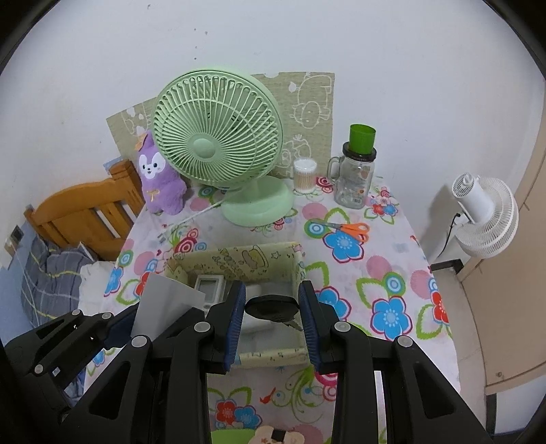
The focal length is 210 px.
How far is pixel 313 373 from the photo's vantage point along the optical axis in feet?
0.82

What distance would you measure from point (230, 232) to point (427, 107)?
2.026ft

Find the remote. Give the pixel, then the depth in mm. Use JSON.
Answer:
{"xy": [208, 285], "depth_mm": 302}

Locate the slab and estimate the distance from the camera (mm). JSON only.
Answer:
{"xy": [163, 301], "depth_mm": 104}

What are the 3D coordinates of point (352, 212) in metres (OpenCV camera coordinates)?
(0.185, -0.048, 0.452)

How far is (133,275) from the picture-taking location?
0.39 metres

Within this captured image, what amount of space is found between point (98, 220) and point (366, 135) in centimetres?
93.9

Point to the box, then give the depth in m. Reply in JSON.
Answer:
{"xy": [232, 256], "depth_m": 0.298}

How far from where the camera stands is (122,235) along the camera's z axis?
27.29 inches

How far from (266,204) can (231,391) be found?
37.3 cm

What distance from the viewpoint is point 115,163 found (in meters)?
0.47

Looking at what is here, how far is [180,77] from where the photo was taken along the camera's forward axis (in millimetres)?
201

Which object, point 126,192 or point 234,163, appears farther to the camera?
point 126,192

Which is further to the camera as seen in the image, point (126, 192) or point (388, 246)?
point (126, 192)

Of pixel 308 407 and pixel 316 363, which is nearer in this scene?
pixel 316 363

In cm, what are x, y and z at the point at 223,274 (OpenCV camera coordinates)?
(-7.5, 6.4, 32.1)

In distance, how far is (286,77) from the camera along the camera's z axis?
36.6 cm

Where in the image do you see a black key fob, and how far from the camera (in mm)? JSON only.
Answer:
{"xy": [273, 305], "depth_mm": 124}

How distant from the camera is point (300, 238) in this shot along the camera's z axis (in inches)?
16.49

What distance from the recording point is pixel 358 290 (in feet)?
1.08

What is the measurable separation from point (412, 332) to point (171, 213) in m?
0.59
